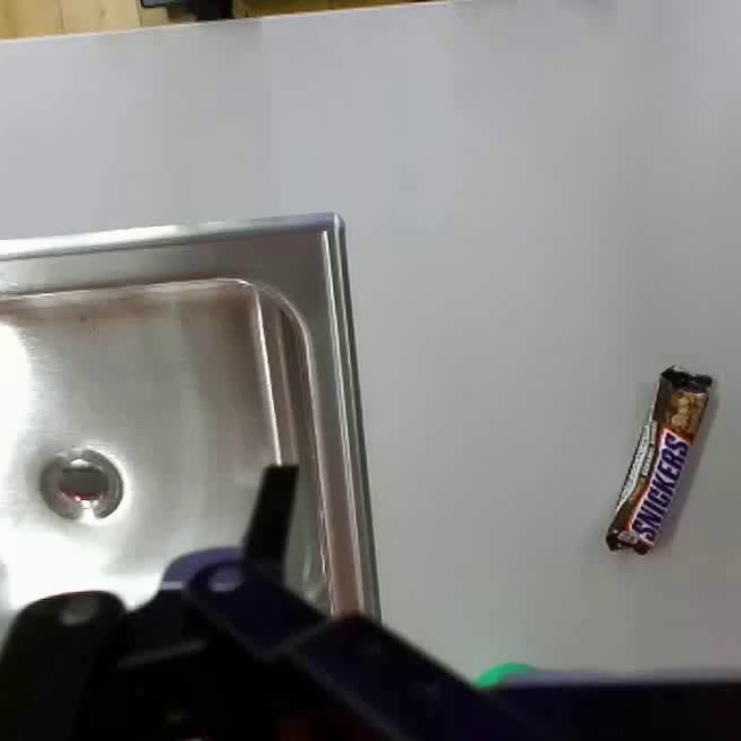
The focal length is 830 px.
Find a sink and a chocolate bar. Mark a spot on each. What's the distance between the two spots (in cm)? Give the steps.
Sink: at (90, 268), depth ≈ 51.3 cm
Chocolate bar: at (660, 460), depth ≈ 53.2 cm
Gap in the image plane ≈ 37.9 cm
Depth gap = 53.2 - 51.3 = 1.9 cm
Distance = sqrt(gap in the image plane^2 + depth gap^2) = sqrt(37.9^2 + 1.9^2) = 37.9 cm
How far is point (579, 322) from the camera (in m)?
0.527
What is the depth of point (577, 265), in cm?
51.5
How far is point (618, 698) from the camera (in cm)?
9.1
